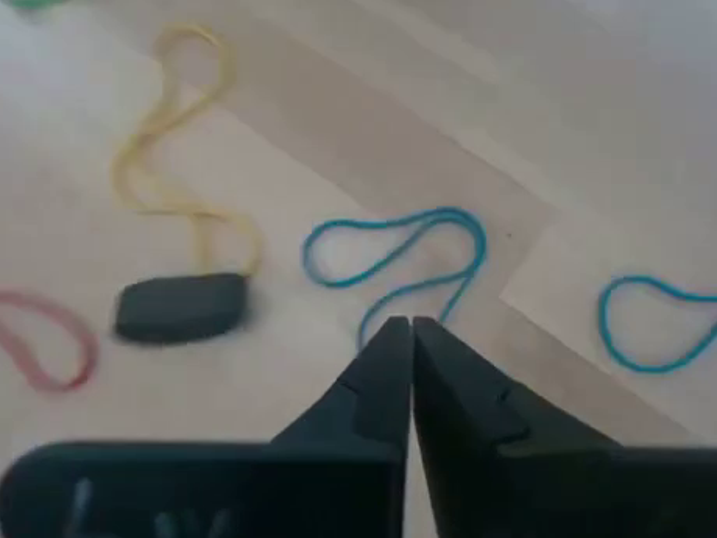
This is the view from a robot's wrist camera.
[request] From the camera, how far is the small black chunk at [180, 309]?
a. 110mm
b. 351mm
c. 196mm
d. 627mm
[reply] c.
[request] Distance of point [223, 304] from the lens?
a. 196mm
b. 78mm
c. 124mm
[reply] a.
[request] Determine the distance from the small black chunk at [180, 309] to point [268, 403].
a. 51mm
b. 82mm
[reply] a.
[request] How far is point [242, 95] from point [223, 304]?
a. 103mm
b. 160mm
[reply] a.
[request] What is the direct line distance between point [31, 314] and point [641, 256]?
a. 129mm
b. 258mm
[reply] b.
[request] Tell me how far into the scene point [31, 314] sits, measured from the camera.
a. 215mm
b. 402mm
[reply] a.
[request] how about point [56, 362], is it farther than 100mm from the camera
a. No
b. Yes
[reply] b.
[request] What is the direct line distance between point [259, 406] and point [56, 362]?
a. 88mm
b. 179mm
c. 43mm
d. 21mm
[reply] a.
